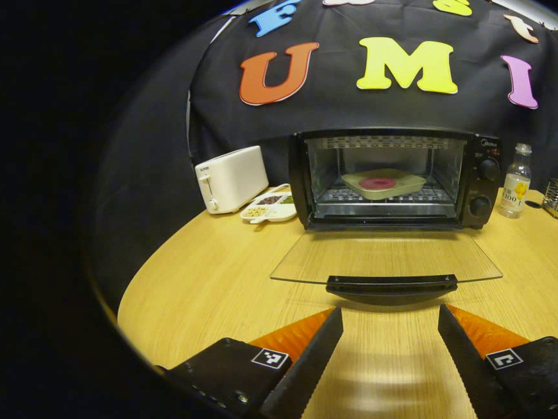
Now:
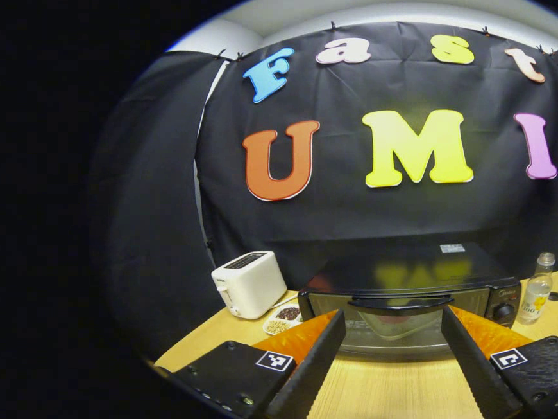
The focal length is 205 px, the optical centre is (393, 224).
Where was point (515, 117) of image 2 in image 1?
[502, 57]
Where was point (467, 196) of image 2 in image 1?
[450, 105]
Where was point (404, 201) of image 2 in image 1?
[391, 103]
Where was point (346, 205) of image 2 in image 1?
[335, 105]
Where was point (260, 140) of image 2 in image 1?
[259, 60]
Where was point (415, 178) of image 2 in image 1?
[404, 85]
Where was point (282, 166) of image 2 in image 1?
[277, 76]
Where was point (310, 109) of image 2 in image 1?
[311, 35]
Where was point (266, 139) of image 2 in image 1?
[265, 58]
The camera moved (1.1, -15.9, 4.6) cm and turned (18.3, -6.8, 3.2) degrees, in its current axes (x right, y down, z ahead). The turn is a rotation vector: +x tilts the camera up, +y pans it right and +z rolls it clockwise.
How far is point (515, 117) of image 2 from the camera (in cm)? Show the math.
In image 1: (502, 57)
Lens distortion: too large to triangulate
Depth by eye ~ 52.9 cm
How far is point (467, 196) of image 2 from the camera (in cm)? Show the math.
In image 1: (450, 105)
Lens distortion: too large to triangulate
Depth by eye ~ 58.1 cm
